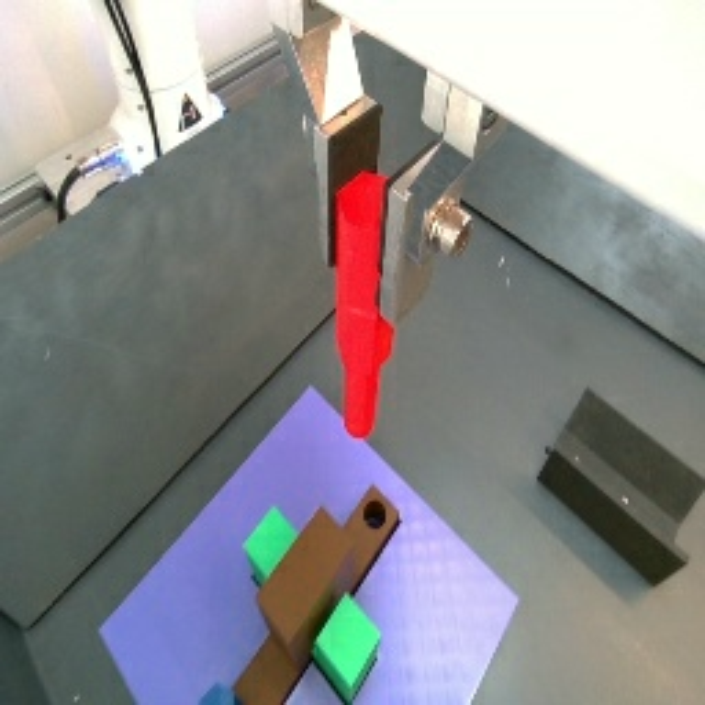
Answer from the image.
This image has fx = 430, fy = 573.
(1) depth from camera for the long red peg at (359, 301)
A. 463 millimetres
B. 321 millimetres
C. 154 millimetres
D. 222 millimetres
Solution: C
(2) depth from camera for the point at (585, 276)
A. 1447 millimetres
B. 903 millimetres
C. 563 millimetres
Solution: C
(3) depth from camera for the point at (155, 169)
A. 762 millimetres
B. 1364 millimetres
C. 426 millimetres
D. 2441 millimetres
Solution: C
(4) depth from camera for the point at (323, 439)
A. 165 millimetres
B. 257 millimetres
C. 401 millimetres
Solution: C
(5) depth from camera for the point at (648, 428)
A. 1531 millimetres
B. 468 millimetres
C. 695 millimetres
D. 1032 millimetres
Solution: B
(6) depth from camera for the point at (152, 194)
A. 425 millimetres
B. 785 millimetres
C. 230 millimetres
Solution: A
